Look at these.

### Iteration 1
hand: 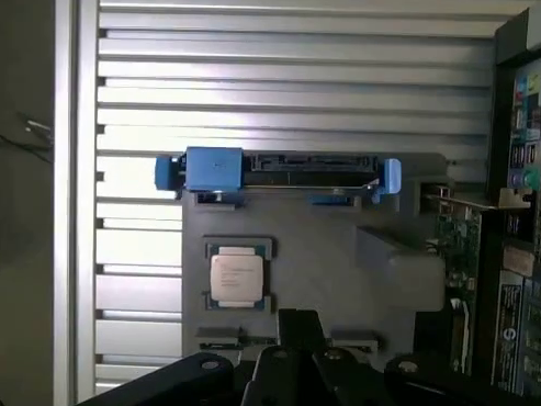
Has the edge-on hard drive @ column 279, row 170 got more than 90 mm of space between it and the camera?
yes


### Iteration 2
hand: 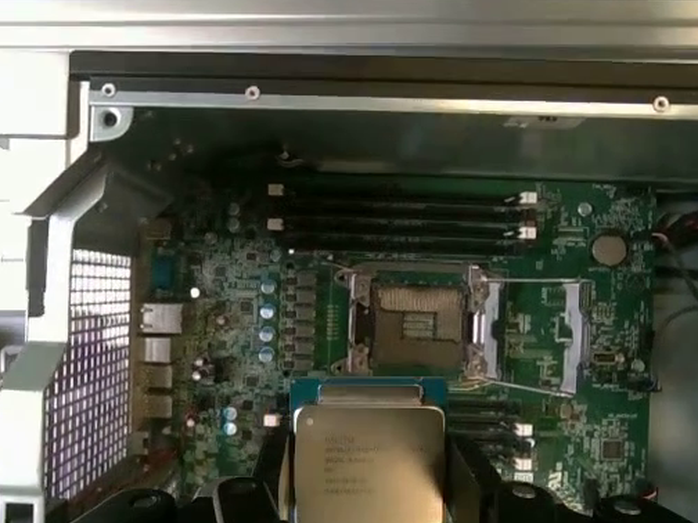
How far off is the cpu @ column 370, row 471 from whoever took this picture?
135 mm

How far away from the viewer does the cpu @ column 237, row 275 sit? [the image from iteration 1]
346 mm

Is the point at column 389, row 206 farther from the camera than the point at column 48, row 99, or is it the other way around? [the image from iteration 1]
the point at column 48, row 99

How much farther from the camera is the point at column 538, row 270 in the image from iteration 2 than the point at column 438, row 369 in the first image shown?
233 mm

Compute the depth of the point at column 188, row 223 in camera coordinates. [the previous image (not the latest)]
359 mm

